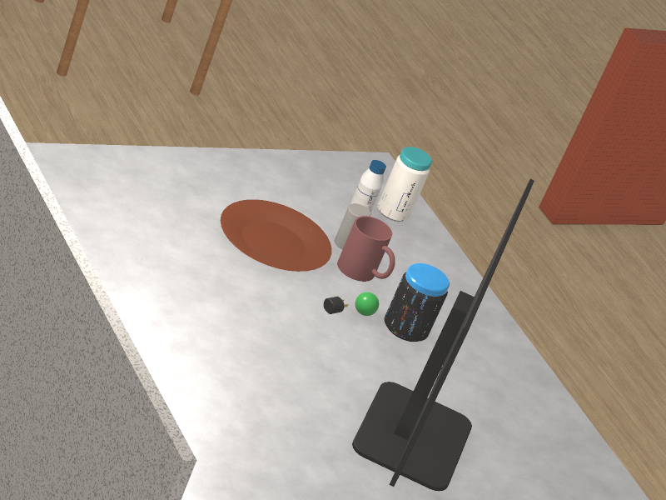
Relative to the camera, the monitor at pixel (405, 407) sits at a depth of 3.24 metres.
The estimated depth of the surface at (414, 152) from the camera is 3.69 metres.
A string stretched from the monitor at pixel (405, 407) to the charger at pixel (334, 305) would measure 0.25 metres.
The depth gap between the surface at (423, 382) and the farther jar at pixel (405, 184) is 0.57 metres.
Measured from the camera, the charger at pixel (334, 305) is 3.39 metres away.
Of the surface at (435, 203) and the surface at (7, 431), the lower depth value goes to the surface at (7, 431).
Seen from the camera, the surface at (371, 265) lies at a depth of 3.50 metres.
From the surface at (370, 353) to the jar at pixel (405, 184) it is 0.46 metres.
